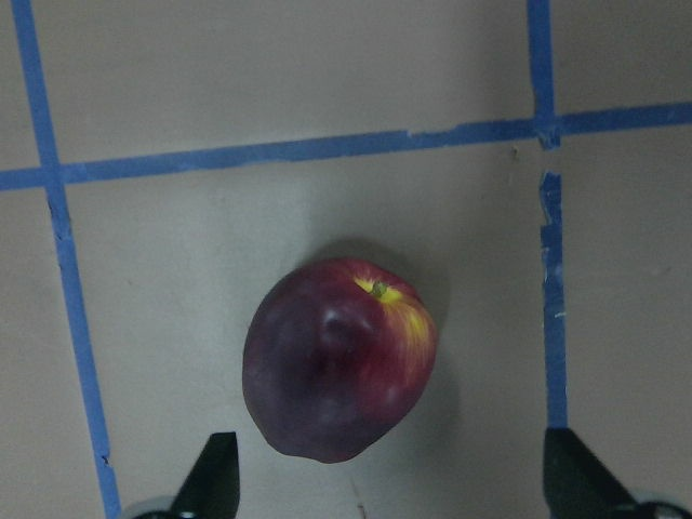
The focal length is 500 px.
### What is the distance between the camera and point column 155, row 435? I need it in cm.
Looks like 26.9 cm.

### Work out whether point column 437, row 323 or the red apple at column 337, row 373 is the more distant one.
That's point column 437, row 323.

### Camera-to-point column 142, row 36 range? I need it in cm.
I'd estimate 23.4 cm.

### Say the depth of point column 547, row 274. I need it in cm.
Maybe 24.1 cm.

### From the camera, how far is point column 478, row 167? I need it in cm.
It's 23.5 cm away.

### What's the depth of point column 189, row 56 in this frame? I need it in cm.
About 23.4 cm from the camera.

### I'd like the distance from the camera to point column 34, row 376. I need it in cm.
The camera is 26.7 cm from point column 34, row 376.

